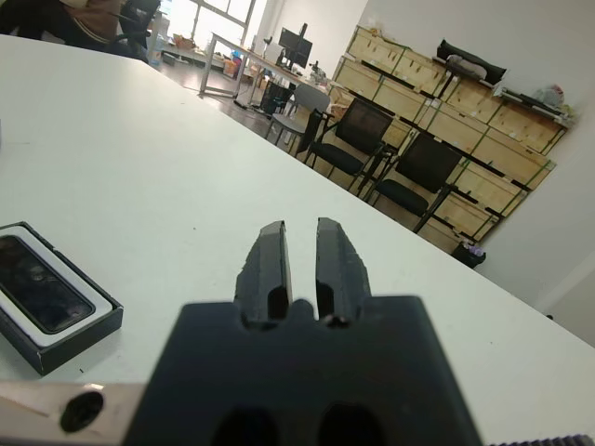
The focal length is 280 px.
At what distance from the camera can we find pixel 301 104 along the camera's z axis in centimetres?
277.8

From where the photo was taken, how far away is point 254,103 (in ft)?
13.641

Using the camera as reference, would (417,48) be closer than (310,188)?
No

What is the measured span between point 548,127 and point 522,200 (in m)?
0.702

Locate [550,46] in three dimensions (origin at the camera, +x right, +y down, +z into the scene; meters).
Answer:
(2.223, -1.749, 2.415)

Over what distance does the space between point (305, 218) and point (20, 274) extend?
1.086 ft

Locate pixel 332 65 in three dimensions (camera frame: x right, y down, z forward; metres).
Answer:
(0.341, -2.360, 3.760)

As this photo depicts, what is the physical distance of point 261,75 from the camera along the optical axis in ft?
14.122

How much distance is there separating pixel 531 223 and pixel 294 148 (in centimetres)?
235.7

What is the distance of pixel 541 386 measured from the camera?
1.155ft

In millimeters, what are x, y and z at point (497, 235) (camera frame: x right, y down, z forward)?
(1825, -26, 2637)

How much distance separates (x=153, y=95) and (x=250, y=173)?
12.61 inches

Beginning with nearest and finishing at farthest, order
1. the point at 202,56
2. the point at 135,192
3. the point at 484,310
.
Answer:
the point at 135,192 → the point at 484,310 → the point at 202,56

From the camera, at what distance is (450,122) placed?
8.605 feet

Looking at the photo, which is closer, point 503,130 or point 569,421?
point 569,421

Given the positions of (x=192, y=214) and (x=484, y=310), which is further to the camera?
(x=484, y=310)

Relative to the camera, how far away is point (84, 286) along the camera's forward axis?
0.177 metres

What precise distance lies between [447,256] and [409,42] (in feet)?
10.302

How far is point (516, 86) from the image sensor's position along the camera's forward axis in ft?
8.523

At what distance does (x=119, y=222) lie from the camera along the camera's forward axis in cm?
26.6

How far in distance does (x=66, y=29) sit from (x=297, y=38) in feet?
9.673

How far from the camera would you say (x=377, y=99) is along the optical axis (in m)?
2.998

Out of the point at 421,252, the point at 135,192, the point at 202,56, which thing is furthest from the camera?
the point at 202,56
